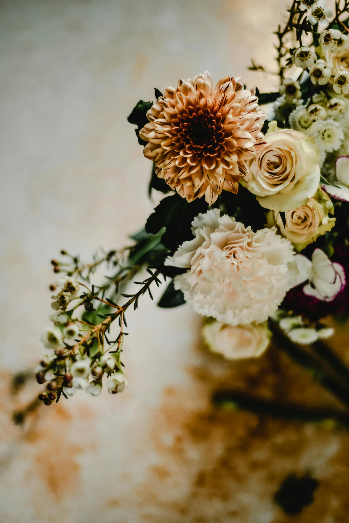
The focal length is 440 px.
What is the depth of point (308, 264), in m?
0.322
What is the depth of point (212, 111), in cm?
23.9
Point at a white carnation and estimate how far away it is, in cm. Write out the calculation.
Location: (233, 269)
Endpoints: (179, 247), (286, 291)
Size in pixels = sqrt((286 - 179)**2 + (291 - 247)**2) = 116 px
Real size ~ 7.3 cm
Distance from the camera = focal length * real size / size in pixels = 440 * 7.3 / 116 = 27.7 cm
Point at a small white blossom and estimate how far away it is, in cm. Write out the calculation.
Location: (328, 135)
Endpoints: (324, 120), (331, 151)
Size in pixels = sqrt((331 - 324)**2 + (151 - 120)**2) = 32 px
Real size ~ 2.2 cm
Distance from the camera = focal length * real size / size in pixels = 440 * 2.2 / 32 = 30.3 cm
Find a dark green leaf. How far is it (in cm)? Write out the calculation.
Location: (139, 117)
Endpoints: (138, 142), (141, 100)
Size in pixels = sqrt((141 - 138)**2 + (142 - 100)**2) = 42 px
Real size ~ 2.7 cm
Distance from the camera = focal length * real size / size in pixels = 440 * 2.7 / 42 = 28.3 cm
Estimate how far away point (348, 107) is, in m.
0.298
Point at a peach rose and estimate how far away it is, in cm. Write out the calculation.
Location: (284, 170)
Endpoints: (269, 208), (298, 132)
Size in pixels = sqrt((298 - 269)**2 + (208 - 132)**2) = 81 px
Real size ~ 4.7 cm
Distance from the camera = focal length * real size / size in pixels = 440 * 4.7 / 81 = 25.5 cm
